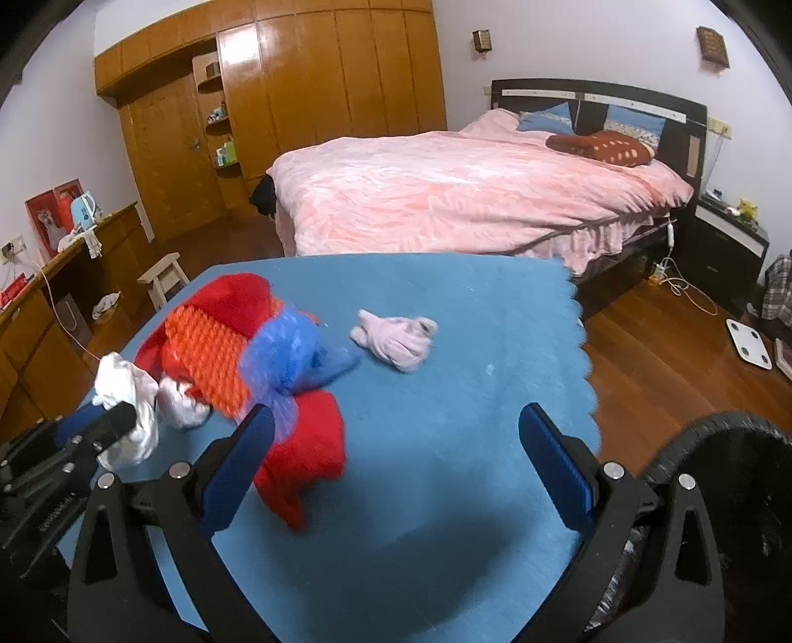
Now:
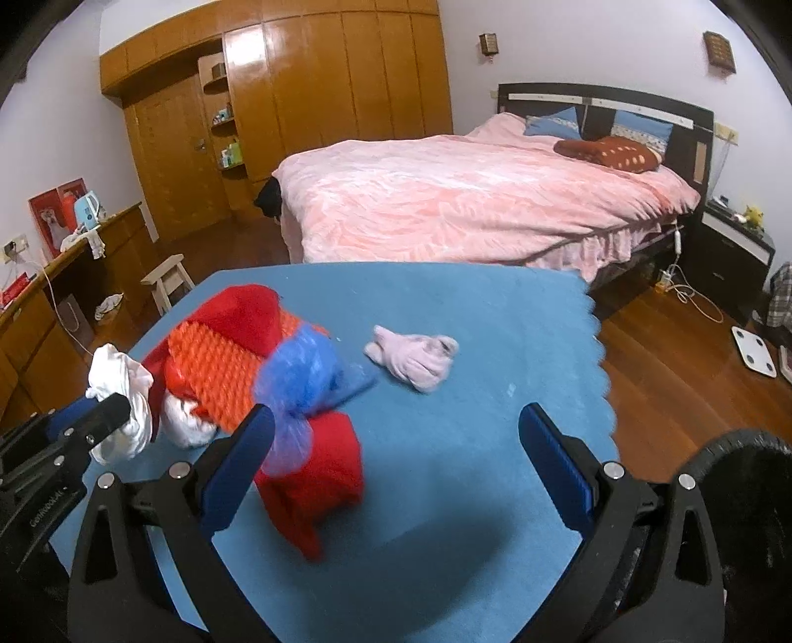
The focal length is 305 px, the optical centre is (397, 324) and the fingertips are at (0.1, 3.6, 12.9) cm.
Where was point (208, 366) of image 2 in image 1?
[201, 347]
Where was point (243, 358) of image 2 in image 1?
[235, 341]
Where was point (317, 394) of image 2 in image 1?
[298, 369]
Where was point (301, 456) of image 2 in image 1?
[286, 430]
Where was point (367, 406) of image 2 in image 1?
[352, 386]
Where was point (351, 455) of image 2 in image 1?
[335, 431]
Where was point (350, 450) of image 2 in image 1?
[334, 426]
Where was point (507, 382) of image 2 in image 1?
[486, 362]
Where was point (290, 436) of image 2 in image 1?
[276, 411]
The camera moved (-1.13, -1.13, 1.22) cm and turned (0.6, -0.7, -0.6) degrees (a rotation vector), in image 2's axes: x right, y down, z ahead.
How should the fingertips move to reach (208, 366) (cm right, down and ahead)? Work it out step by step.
Match in image 1: (201, 347)
Lens distortion: too large to triangulate
Estimated depth ≈ 17.2 cm
Right of the camera ≈ -12.5 cm
Down from the camera ≈ 2.8 cm
From the fingertips = (right, down, depth) - fingertips = (-12.5, 2.8, 17.2) - (0.1, 3.6, 12.9) = (-12.6, -0.8, 4.3) cm
Would the fingertips close on that exact spot? no
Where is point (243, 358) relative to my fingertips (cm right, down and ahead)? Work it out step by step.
Match in image 1: (235, 341)
Lens distortion: too large to triangulate
Estimated depth ≈ 20.7 cm
Right of the camera ≈ -11.6 cm
Down from the camera ≈ 2.6 cm
From the fingertips = (right, down, depth) - fingertips = (-11.6, 2.6, 20.7) - (0.1, 3.6, 12.9) = (-11.7, -1.0, 7.8) cm
Would the fingertips close on that exact spot? no
